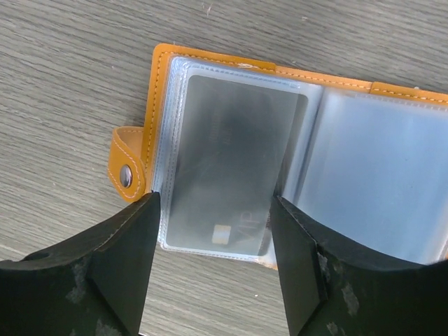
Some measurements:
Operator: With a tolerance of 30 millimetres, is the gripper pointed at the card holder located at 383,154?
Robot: no
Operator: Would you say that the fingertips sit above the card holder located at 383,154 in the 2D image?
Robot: no
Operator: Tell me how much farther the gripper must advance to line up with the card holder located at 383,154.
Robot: 1.5 centimetres
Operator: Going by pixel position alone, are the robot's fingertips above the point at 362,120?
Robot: no
